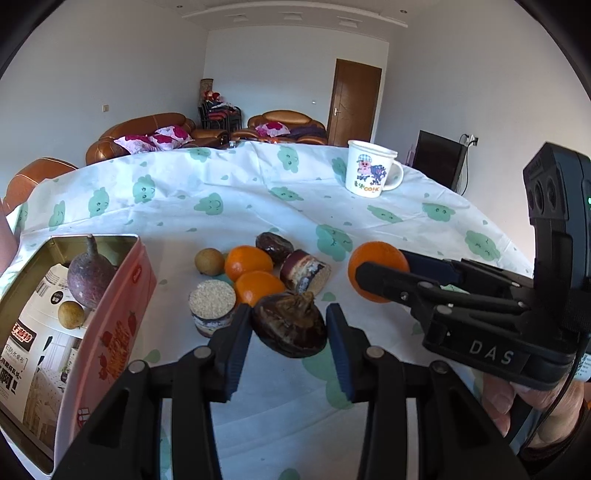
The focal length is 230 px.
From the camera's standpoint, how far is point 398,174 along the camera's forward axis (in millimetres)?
405

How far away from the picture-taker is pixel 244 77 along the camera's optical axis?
10.947ft

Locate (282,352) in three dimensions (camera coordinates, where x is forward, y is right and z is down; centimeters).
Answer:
(10.4, -0.4, 5.0)

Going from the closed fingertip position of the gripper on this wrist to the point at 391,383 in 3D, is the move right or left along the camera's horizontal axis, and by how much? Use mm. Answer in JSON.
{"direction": "right", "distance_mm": 33}

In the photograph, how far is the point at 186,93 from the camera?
302.8 cm

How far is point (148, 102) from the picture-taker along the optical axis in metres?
2.262

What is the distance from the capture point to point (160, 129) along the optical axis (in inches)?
90.79

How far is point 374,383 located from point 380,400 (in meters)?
0.012

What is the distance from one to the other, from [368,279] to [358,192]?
1.058 feet

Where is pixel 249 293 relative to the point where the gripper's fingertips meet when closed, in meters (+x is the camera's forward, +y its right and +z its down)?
(0.024, -0.027, -0.006)

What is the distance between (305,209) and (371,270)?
21.0 centimetres

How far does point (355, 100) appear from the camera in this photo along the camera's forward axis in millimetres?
3428

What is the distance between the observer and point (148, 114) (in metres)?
2.362

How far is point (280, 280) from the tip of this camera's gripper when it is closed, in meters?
0.046

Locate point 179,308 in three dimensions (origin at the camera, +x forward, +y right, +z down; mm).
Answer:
(165, -89, 46)

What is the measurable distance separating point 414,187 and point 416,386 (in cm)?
44.5

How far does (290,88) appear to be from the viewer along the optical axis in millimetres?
3413

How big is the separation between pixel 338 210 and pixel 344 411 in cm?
28.1

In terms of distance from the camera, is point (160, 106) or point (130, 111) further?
point (160, 106)

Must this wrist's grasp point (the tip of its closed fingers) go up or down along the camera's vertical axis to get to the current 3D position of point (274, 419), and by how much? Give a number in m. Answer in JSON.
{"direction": "down", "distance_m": 0.064}

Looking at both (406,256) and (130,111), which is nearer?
(406,256)

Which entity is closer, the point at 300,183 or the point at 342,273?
the point at 342,273

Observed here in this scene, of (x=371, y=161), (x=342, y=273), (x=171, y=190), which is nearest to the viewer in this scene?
(x=342, y=273)

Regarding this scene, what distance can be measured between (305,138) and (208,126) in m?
1.839

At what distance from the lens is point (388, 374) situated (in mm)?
63

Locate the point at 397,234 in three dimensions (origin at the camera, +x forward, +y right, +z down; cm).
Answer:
(30.1, 15.7, -2.7)

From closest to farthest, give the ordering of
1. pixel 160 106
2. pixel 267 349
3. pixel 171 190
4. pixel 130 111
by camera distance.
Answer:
pixel 267 349 → pixel 171 190 → pixel 130 111 → pixel 160 106
